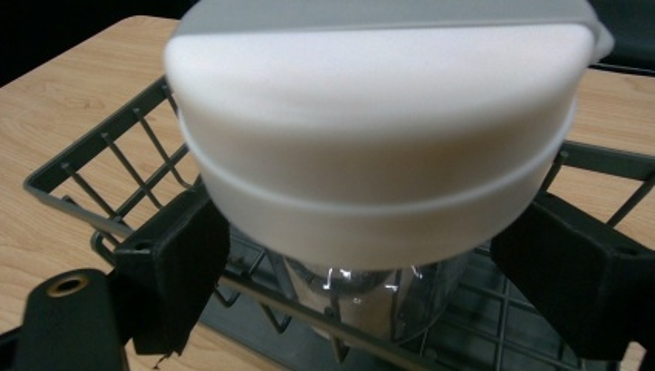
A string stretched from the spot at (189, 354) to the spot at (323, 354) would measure 7.5 cm.
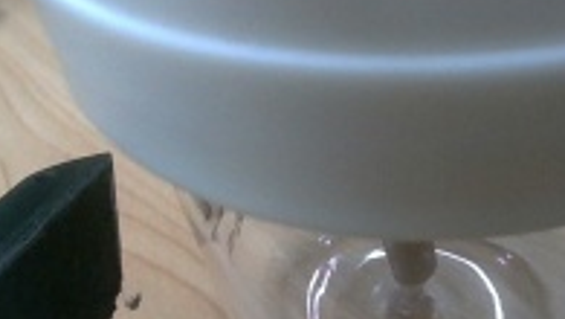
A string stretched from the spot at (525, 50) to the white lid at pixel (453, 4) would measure 0.6 cm.
